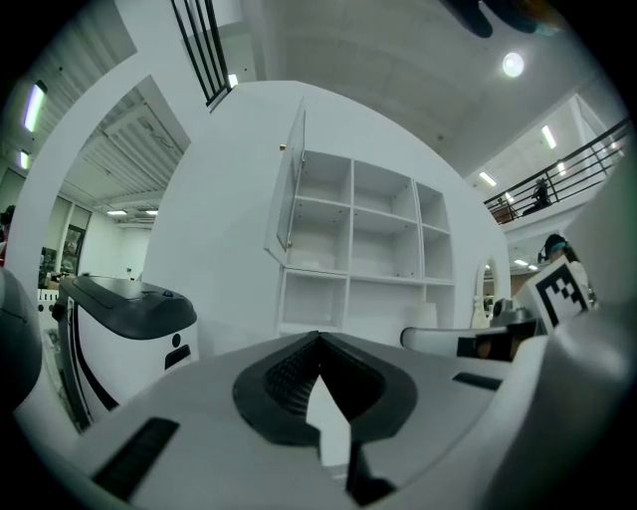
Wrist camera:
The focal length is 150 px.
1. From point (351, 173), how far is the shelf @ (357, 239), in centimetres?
About 39.7 centimetres, straight-line.
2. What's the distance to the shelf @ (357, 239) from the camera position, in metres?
Depth: 0.936 metres.
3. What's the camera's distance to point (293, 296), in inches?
Its depth is about 32.3 inches.
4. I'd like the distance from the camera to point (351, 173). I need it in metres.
Approximately 0.741 metres.
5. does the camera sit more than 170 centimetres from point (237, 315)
No.
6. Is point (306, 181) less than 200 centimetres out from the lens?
Yes.
